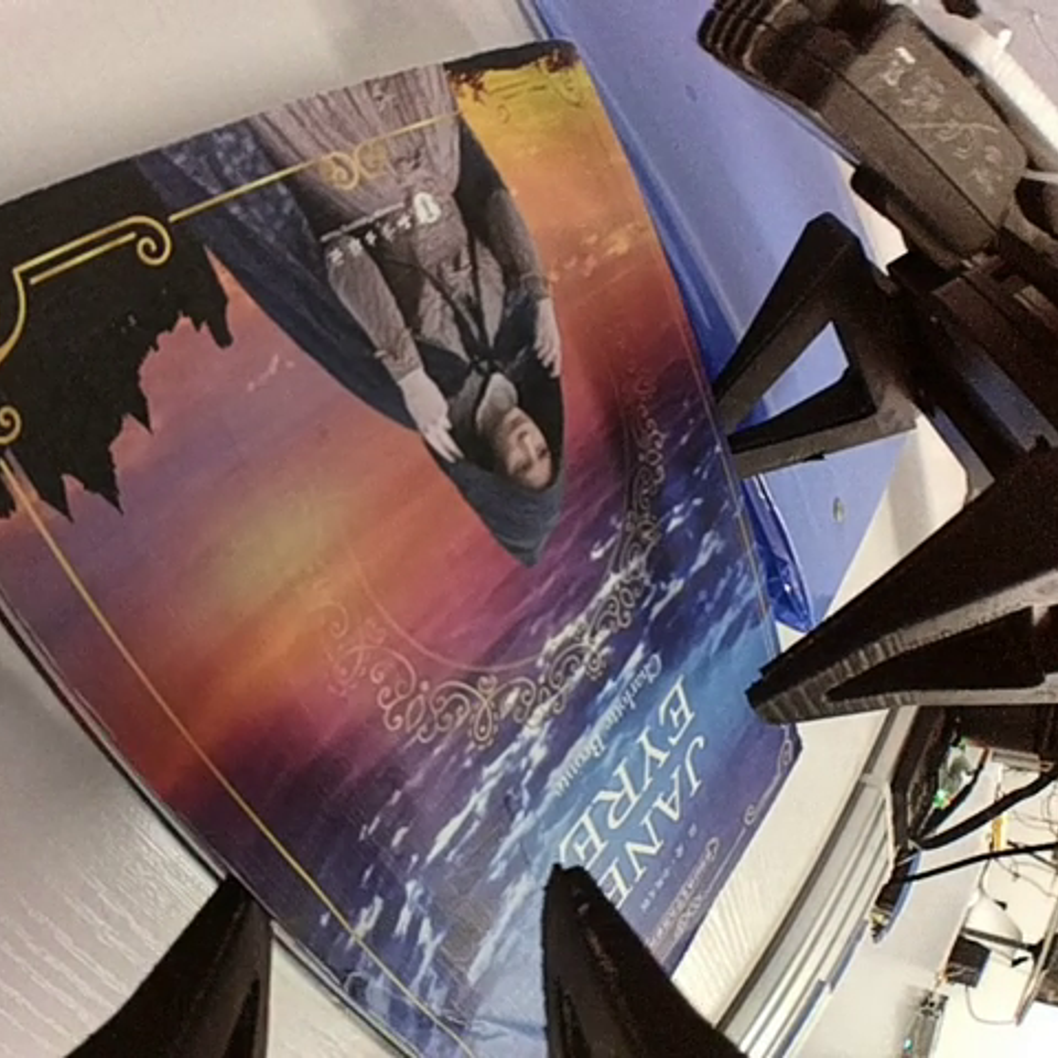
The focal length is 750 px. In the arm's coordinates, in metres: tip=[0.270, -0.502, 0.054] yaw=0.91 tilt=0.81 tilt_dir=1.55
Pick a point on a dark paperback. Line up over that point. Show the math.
Dark paperback: pixel (300, 417)
Where the gripper would land: (362, 862)
Error right in the picture ≈ -0.008 m
Error up in the picture ≈ 0.064 m
Picture right, in the arm's axes = (cos(yaw), sin(yaw)) = (cos(0.91), sin(0.91)) = (0.614, 0.790)
Picture up, in the arm's axes = (-sin(yaw), cos(yaw)) = (-0.790, 0.614)
Move = error right × picture right + error up × picture up = -0.008 × (0.614, 0.790) + 0.064 × (-0.790, 0.614) = (-0.055, 0.033) m
Target = tip + move = (0.270, -0.502) + (-0.055, 0.033) = (0.215, -0.469) m
Length of the move = √((-0.055)² + 0.033²) = 0.064 m
Lined up already (within 0.02 m)? 0.064 ≥ 0.02, so no
